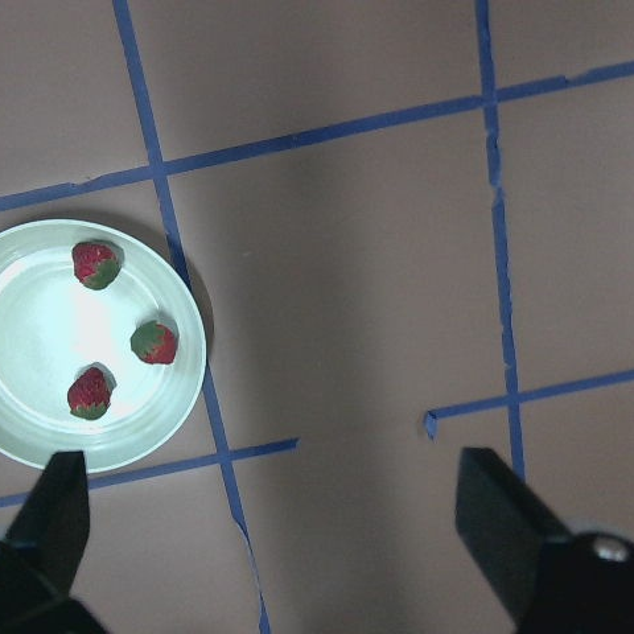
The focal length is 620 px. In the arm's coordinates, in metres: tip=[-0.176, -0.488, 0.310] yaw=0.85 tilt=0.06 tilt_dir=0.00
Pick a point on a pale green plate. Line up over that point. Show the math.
Pale green plate: pixel (21, 329)
Spot straight below the gripper: (236, 264)
Offset right in the picture ≈ -0.160 m
Offset up in the picture ≈ -0.043 m
Picture right, in the arm's axes = (cos(yaw), sin(yaw)) = (cos(0.85), sin(0.85)) = (0.660, 0.751)
Picture up, in the arm's axes = (-sin(yaw), cos(yaw)) = (-0.751, 0.660)
Move = offset right · picture right + offset up · picture up = -0.160 · (0.660, 0.751) + (-0.043) · (-0.751, 0.660) = (-0.073, -0.149) m
Goal = tip + move = (-0.176, -0.488) + (-0.073, -0.149) = (-0.249, -0.637) m
Length of the move = √((-0.073)² + (-0.149)²) = 0.166 m
Lined up before the move (within 0.02 m)? 0.166 ≥ 0.02, so no
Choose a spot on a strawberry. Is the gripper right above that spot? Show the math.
Strawberry: pixel (94, 260)
Spot straight below the gripper: (236, 264)
Offset right in the picture ≈ -0.097 m
Offset up in the picture ≈ 0.011 m
Picture right, in the arm's axes = (cos(yaw), sin(yaw)) = (cos(0.85), sin(0.85)) = (0.660, 0.751)
Picture up, in the arm's axes = (-sin(yaw), cos(yaw)) = (-0.751, 0.660)
Move = offset right · picture right + offset up · picture up = -0.097 · (0.660, 0.751) + 0.011 · (-0.751, 0.660) = (-0.072, -0.066) m
Goal = tip + move = (-0.176, -0.488) + (-0.072, -0.066) = (-0.248, -0.554) m
Length of the move = √((-0.072)² + (-0.066)²) = 0.098 m
Lined up (within 0.02 m)? 0.098 ≥ 0.02, so no
